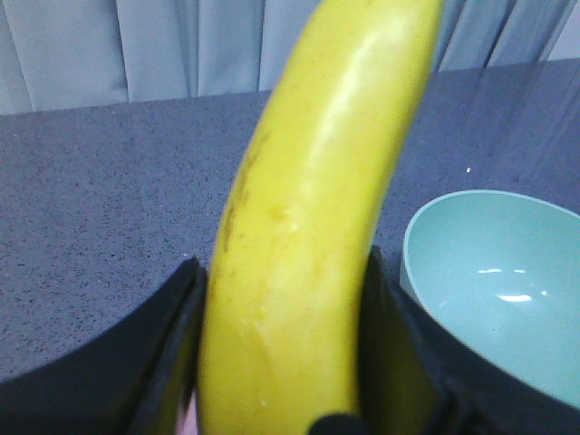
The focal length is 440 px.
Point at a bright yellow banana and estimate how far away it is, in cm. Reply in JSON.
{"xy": [308, 227], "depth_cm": 9.6}
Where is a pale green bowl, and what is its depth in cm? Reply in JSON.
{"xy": [494, 281], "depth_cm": 40.2}
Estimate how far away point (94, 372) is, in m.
0.07
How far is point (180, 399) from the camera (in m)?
0.09
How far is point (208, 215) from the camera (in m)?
0.46
